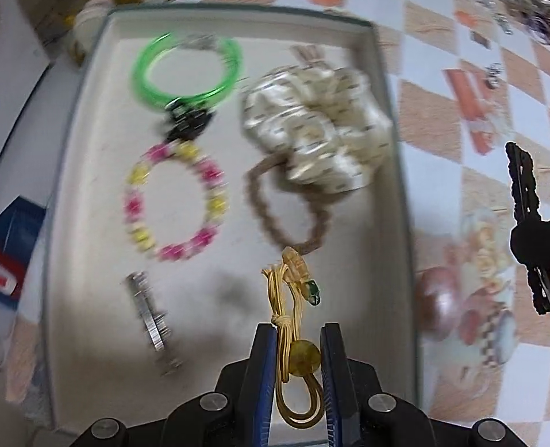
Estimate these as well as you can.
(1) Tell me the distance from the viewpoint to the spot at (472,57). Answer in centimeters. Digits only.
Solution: 30.3
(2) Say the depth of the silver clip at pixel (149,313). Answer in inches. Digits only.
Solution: 7.8
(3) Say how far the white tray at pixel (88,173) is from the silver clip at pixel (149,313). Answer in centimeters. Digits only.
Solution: 10.4
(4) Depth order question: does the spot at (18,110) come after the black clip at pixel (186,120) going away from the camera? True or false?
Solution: true
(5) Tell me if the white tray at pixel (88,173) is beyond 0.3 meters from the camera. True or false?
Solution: false
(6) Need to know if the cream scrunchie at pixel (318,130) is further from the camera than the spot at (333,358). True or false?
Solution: true
